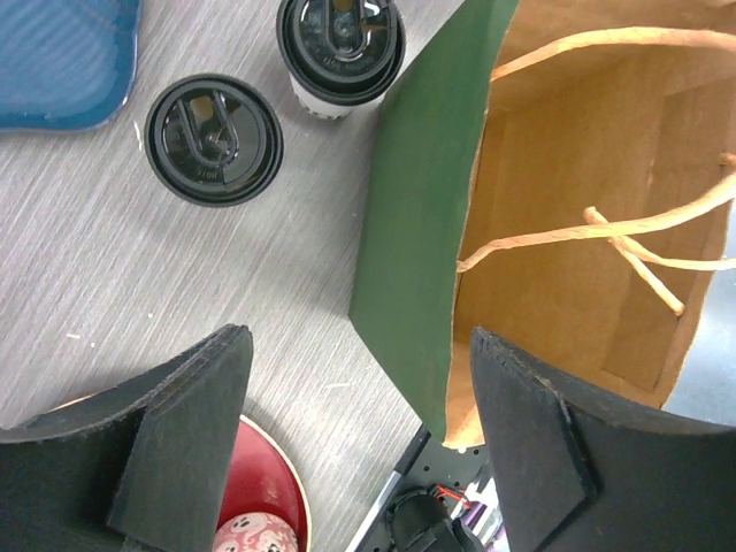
gap between jaw tips and the black sip lid at pixel <340, 45> (centimeters)? Answer in a sentence. Answer: Right now, the black sip lid at pixel <340, 45> is 22.8 cm from the gripper tips.
From the fingertips, how far forward (along the gripper axis) is the blue dish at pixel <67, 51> (centimeters)? Answer in a sentence. Answer: Along where the gripper points, the separation between its tips and the blue dish is 29.6 cm.
